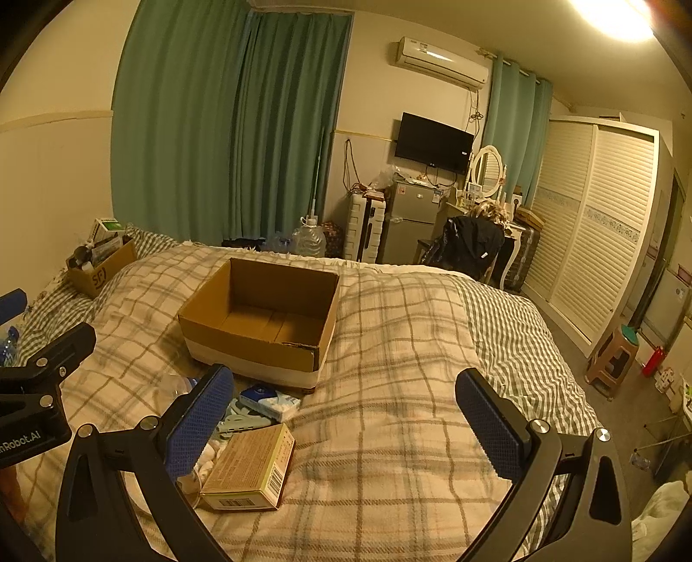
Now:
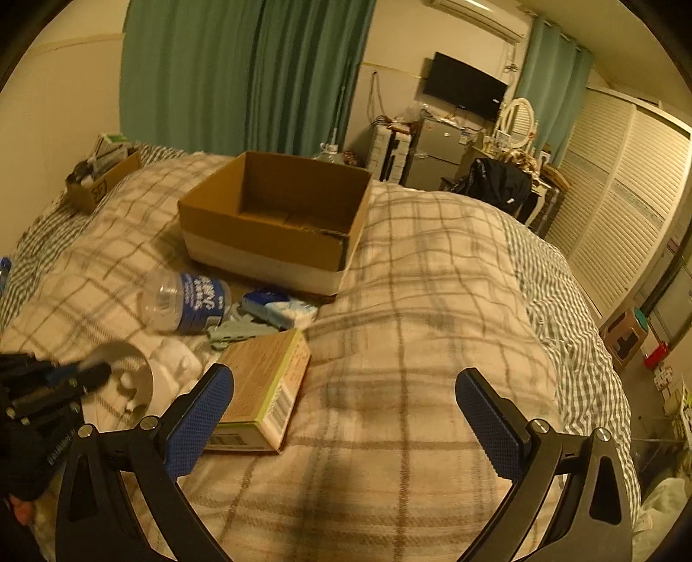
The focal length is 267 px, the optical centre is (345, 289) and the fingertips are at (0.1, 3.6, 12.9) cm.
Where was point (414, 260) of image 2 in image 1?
[379, 350]
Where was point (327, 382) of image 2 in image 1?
[306, 462]
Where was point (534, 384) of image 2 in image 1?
[476, 448]
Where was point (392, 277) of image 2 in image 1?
[361, 368]
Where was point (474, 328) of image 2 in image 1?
[424, 409]
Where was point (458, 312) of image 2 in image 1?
[411, 398]
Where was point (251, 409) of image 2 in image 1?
[256, 482]
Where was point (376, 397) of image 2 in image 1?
[340, 471]
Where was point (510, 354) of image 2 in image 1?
[452, 428]
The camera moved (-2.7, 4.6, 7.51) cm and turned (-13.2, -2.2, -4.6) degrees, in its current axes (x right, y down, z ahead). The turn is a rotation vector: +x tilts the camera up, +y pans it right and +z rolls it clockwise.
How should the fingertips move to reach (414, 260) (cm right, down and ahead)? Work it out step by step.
Same point in image 1: (379, 350)
Lens distortion: too large to triangulate
Depth ≈ 35.8 cm
Right of the camera ≈ 9.4 cm
Down from the camera ≈ -4.0 cm
Offset = (right, down, depth) - fingertips = (9.4, -4.0, 35.8) - (0.1, 3.6, 12.9) = (9.3, -7.6, 22.9) cm
Is that point where the fingertips would close? no
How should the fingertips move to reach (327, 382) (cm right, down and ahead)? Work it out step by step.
Same point in image 1: (306, 462)
Lens distortion: too large to triangulate
Depth ≈ 17.4 cm
Right of the camera ≈ -1.3 cm
Down from the camera ≈ 6.3 cm
Offset = (right, down, depth) - fingertips = (-1.3, 6.3, 17.4) - (0.1, 3.6, 12.9) = (-1.4, 2.7, 4.5) cm
Is that point where the fingertips would close? no
